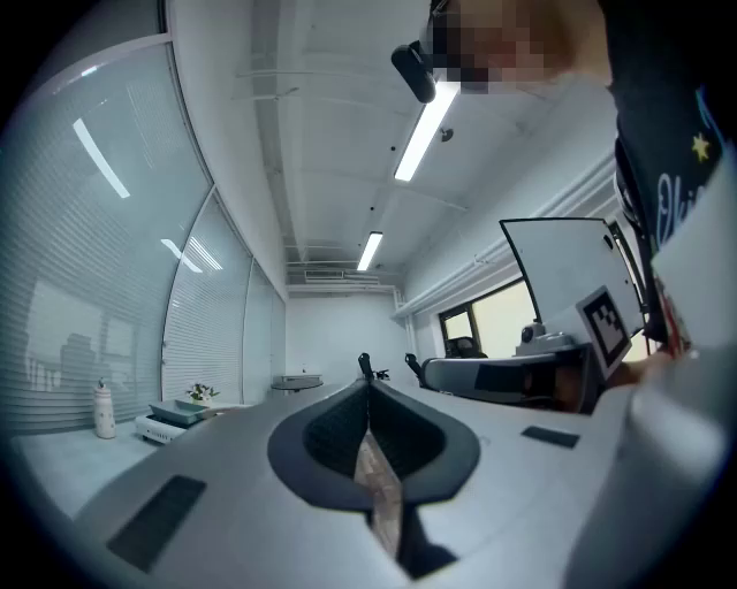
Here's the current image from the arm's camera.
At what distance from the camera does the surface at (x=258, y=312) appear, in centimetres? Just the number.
222
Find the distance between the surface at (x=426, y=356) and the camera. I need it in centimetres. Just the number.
393
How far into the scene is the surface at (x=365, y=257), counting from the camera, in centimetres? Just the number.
321
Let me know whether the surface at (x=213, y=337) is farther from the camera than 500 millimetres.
yes
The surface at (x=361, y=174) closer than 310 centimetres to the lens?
yes
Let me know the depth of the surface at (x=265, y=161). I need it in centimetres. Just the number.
185
